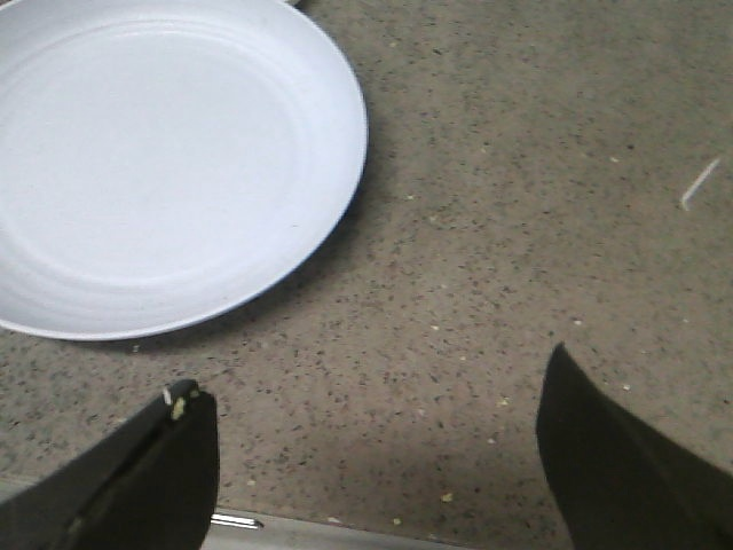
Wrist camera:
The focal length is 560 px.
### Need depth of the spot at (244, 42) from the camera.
13.0 inches

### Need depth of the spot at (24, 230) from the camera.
10.8 inches

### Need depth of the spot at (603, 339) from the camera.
10.5 inches

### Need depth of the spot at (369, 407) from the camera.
9.6 inches

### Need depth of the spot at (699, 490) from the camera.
2.8 inches

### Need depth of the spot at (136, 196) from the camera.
11.3 inches

